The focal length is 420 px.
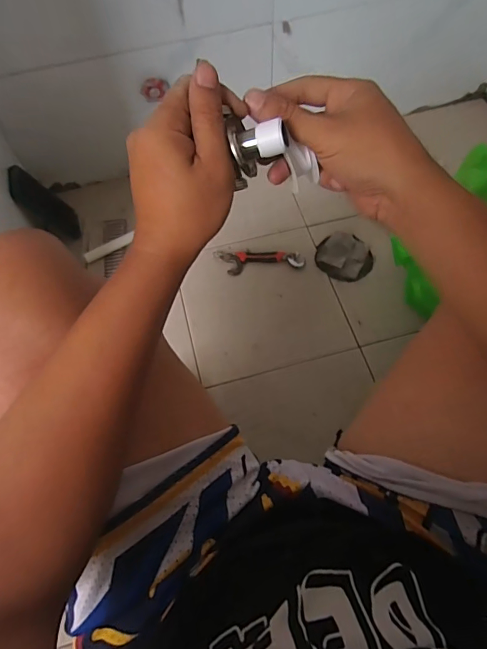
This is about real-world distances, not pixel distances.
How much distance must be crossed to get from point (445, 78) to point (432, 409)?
100.2cm

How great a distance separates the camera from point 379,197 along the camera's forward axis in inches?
11.62

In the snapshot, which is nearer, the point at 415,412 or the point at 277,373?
the point at 415,412

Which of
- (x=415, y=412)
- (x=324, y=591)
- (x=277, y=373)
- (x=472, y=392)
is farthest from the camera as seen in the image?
(x=277, y=373)

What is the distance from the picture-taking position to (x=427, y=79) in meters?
1.008

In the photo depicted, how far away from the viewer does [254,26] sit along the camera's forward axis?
77.4 cm

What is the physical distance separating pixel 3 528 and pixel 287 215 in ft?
2.611

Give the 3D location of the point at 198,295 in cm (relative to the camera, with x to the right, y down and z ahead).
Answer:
(-8.8, -5.9, 84.2)

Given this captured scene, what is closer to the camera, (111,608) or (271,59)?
(111,608)

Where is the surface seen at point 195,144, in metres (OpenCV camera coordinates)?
(-0.032, -0.121, 0.277)

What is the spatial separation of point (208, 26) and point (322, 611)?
2.861 feet

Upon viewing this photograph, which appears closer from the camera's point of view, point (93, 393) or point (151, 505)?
point (93, 393)

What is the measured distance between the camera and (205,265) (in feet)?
2.859

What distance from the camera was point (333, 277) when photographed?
2.837ft

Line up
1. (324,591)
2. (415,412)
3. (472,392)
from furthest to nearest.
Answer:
(415,412), (472,392), (324,591)

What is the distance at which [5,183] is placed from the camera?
76.0 centimetres

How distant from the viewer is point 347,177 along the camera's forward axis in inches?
11.41

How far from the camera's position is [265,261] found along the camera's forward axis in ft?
2.861

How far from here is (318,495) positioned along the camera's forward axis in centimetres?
39.3

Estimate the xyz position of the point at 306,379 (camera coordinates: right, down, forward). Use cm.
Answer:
(11.6, 10.0, 78.0)

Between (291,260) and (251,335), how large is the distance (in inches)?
7.18

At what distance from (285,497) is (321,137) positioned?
30.7 centimetres

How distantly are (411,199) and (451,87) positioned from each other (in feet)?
3.311
